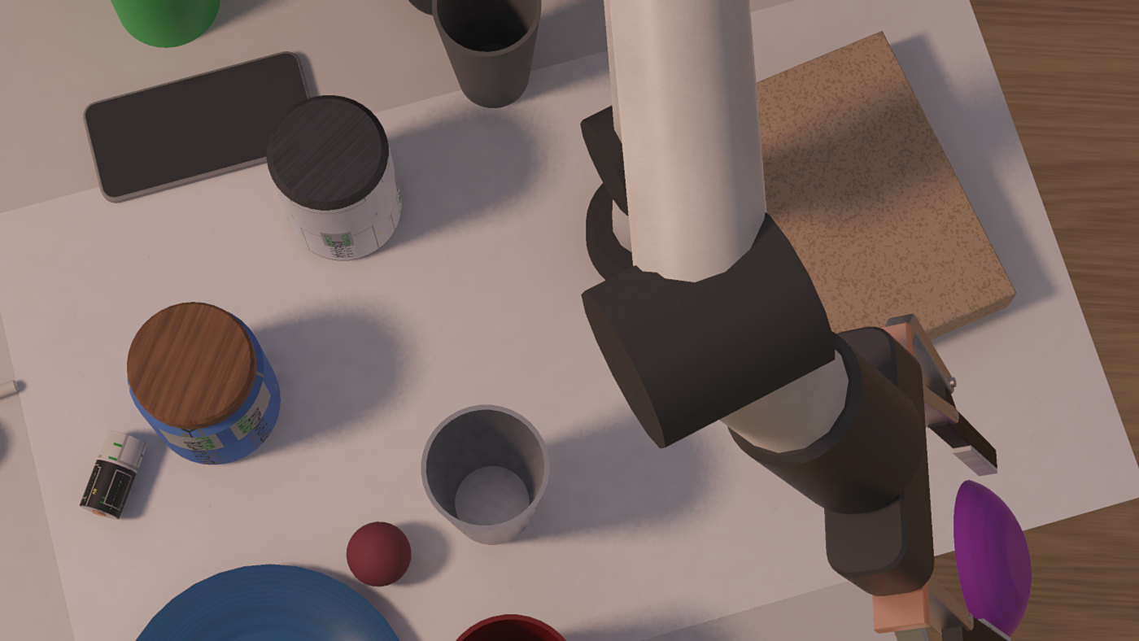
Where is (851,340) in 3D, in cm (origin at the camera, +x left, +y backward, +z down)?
(-11.3, -90.2, 0.8)

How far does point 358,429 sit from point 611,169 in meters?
0.271

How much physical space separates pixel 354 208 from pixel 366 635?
261mm

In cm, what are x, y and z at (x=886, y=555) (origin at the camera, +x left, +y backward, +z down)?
(-12.1, -86.3, 9.0)

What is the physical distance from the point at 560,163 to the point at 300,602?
330 mm

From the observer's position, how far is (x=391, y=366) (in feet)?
4.707

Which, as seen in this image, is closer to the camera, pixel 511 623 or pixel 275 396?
pixel 511 623

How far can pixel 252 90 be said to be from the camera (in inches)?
58.18

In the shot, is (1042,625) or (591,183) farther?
(1042,625)

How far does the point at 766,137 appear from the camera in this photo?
4.730 feet

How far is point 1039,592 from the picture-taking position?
6.781 ft

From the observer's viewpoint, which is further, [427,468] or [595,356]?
[595,356]

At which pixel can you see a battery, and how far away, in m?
[113,474], 1.391 m

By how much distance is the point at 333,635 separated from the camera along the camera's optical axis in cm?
138.0

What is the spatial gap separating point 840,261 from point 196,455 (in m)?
0.419

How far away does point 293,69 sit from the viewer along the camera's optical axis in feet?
4.861

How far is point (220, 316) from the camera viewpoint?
1337 mm

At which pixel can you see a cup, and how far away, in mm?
(489, 33), 1477 mm

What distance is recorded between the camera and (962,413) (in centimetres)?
142.4
